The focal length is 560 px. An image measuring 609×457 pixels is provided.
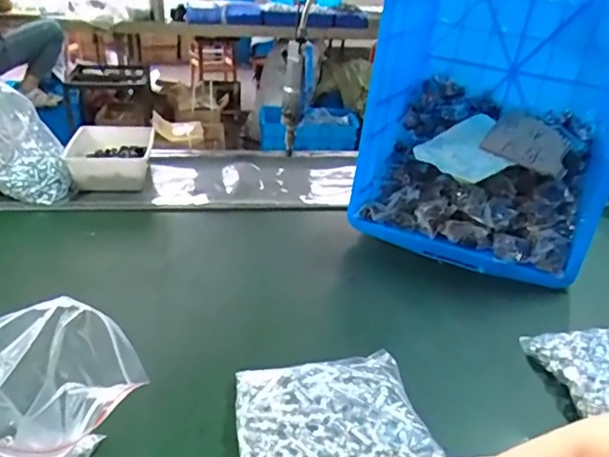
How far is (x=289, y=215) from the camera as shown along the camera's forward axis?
41.83 inches

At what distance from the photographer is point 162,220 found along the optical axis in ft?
3.37

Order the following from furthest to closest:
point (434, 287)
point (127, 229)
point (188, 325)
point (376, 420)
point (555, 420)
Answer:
point (127, 229) > point (434, 287) > point (188, 325) > point (555, 420) > point (376, 420)

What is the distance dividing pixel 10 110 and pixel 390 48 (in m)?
0.75

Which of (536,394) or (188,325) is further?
(188,325)

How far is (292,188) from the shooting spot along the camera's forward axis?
121.3 centimetres

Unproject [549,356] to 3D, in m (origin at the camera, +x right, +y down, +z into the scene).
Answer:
(0.309, 0.162, 0.701)

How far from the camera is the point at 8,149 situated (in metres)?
1.05

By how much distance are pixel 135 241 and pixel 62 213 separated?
0.518 ft

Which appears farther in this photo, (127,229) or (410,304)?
(127,229)

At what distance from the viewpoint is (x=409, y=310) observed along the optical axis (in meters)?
0.82

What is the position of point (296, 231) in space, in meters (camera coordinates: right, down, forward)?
(-0.014, 0.005, 0.981)

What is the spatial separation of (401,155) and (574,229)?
0.31m

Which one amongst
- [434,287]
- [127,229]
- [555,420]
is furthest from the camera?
[127,229]

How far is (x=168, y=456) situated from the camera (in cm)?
55.5

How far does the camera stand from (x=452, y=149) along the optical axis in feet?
3.13

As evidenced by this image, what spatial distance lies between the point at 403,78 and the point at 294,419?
72.0 cm

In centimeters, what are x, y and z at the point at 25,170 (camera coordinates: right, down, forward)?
(-50.8, -10.5, 102.2)

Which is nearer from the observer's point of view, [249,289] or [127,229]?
[249,289]

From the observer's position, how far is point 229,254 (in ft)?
2.85

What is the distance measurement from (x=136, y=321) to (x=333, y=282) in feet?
0.97

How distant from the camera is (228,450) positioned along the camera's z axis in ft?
1.87

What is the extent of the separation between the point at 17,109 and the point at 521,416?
3.417 ft
